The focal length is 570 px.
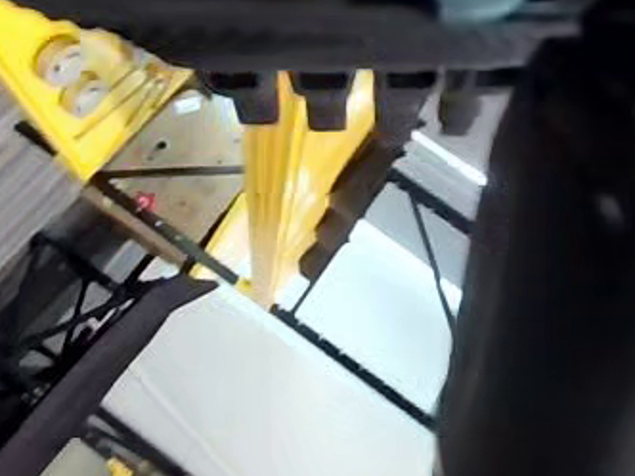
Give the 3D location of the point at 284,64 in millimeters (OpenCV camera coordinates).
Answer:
(-4, -23, 75)

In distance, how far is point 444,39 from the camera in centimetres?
6.2

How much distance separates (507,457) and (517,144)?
0.03 m

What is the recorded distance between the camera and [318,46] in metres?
0.07

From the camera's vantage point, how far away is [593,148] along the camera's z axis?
0.05 metres

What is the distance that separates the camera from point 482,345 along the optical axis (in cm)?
6.3

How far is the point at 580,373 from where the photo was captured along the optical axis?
5.2 centimetres

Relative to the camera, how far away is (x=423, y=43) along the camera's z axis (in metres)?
0.06

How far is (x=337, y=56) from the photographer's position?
0.232 ft

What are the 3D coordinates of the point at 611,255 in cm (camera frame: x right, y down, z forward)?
(2.5, 0.2, 4.8)

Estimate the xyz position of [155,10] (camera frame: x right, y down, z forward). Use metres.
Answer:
(-0.016, -0.023, 0.056)

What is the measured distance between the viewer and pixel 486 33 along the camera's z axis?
2.28 inches

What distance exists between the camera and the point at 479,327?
6.4cm
